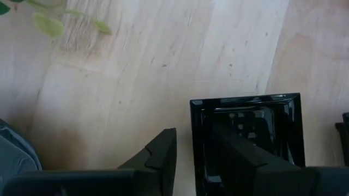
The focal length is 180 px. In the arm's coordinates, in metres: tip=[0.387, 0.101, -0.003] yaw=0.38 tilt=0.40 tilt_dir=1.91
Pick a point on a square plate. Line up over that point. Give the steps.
Square plate: at (245, 131)
Where the gripper would land: (192, 130)
Gap right in the image ≈ 0.029 m
Gap up in the image ≈ 0.000 m
Image right, in the arm's axes = (cos(yaw), sin(yaw)) = (cos(0.38), sin(0.38)) = (0.929, 0.371)
Image up, in the arm's axes = (-sin(yaw), cos(yaw)) = (-0.371, 0.929)
Move = gap right × image right + gap up × image up = 0.029 × (0.929, 0.371) + 0.000 × (-0.371, 0.929) = (0.027, 0.011) m
Goal = tip + move = (0.387, 0.101) + (0.027, 0.011) = (0.414, 0.112) m
Distance to move = √(0.027² + 0.011²) = 0.029 m
Lined up before the move (within 0.02 m)? 0.029 ≥ 0.02, so no
